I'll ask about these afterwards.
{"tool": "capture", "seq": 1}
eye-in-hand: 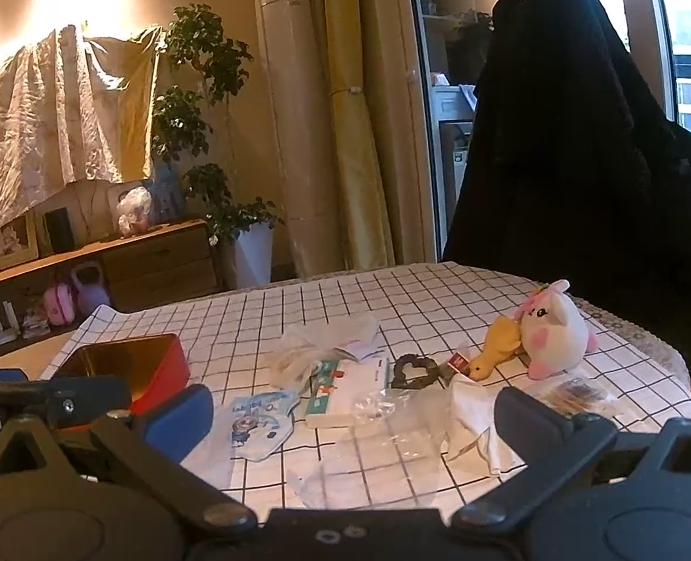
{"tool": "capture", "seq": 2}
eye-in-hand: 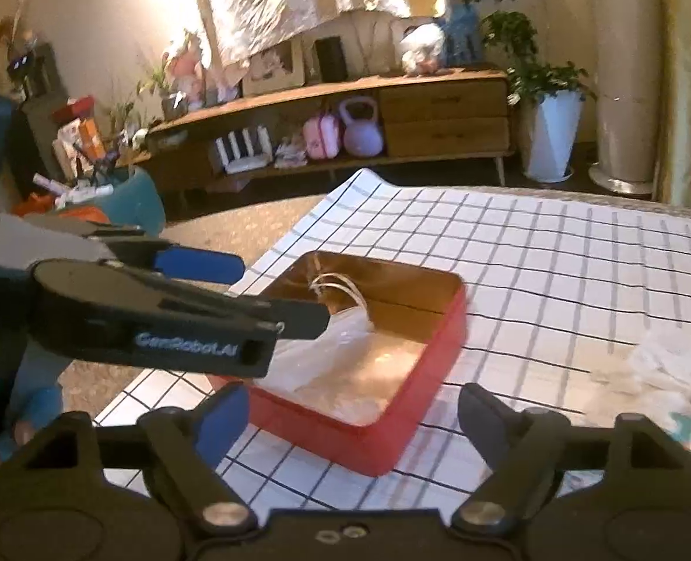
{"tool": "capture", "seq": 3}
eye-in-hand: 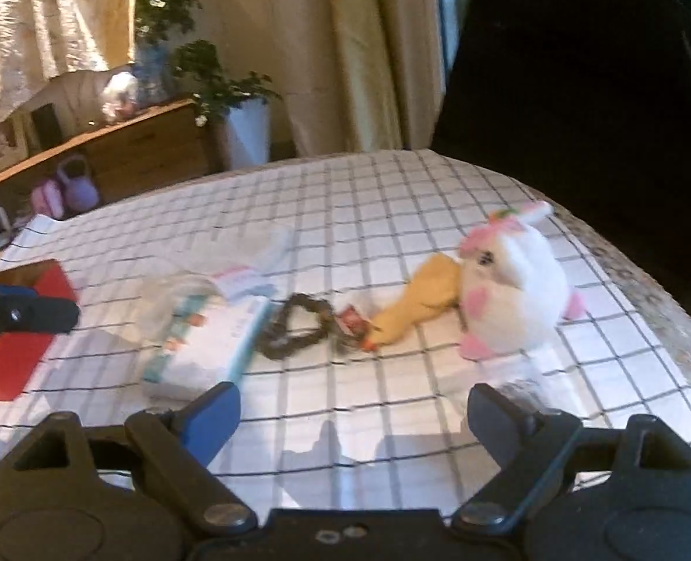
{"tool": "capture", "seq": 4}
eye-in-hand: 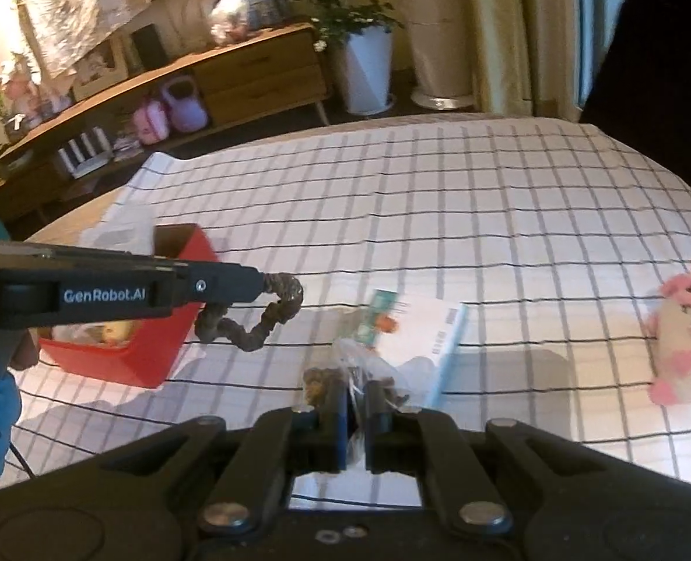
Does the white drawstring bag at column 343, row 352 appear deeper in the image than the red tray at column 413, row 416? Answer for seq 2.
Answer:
yes
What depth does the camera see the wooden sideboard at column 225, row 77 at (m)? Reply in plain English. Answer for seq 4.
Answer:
Estimated at 1.648 meters.
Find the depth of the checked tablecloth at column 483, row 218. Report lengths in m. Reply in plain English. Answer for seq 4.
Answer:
About 0.481 meters from the camera.
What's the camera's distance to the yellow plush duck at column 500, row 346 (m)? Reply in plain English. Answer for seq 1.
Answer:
Its depth is about 0.518 meters.
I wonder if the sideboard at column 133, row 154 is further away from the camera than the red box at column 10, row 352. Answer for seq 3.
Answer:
yes
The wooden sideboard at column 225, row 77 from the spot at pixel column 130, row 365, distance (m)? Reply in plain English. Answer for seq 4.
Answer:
Close to 1.611 meters.
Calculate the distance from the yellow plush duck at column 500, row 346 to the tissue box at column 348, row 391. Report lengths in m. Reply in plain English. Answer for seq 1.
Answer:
It comes to 0.199 meters.
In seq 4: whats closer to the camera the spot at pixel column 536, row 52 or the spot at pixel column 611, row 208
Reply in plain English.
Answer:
The spot at pixel column 611, row 208 is closest.
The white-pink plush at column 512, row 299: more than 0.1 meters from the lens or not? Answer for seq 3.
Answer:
yes
